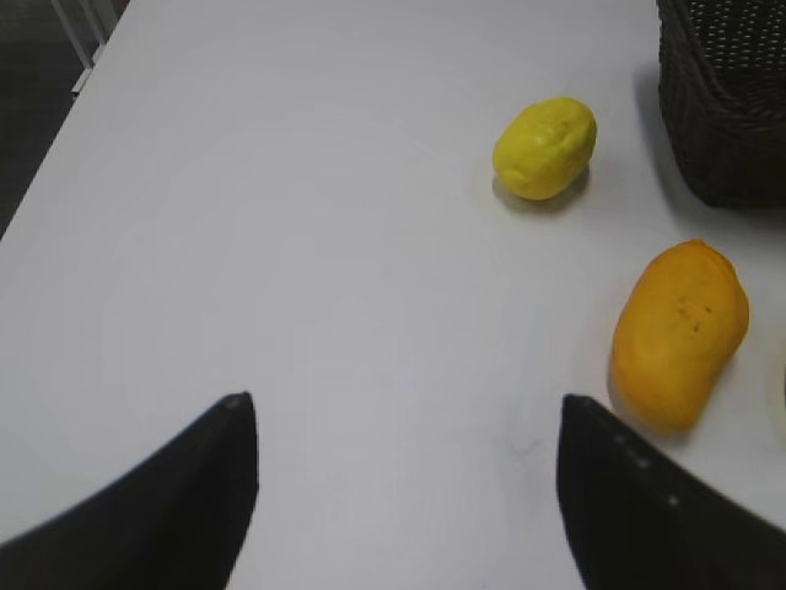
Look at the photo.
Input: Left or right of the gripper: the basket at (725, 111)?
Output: Right.
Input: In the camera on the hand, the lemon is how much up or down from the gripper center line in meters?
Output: 0.012 m up.
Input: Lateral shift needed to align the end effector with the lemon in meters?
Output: 0.098 m right.
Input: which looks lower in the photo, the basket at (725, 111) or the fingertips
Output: The fingertips.
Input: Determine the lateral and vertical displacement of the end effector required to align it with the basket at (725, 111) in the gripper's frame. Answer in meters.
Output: 0.195 m right and 0.038 m up.
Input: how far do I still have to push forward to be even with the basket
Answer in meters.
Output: 0.281 m.
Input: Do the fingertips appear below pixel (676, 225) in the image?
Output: Yes.
